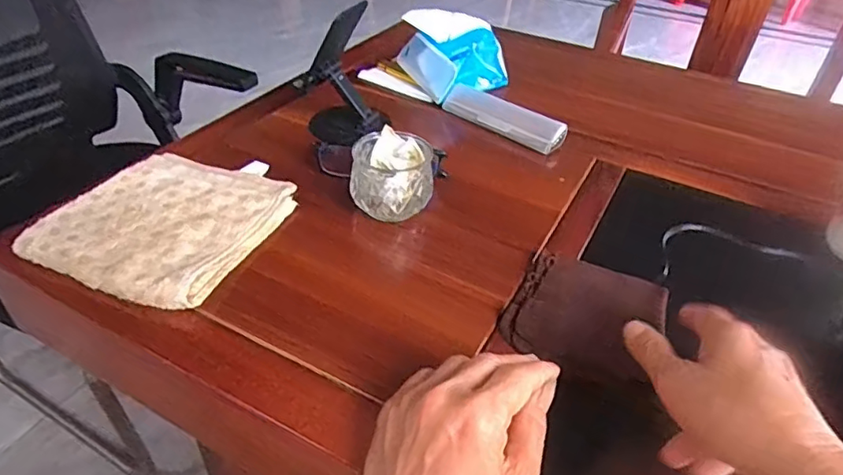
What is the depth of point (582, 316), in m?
0.433
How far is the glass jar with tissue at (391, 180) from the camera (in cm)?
52.2
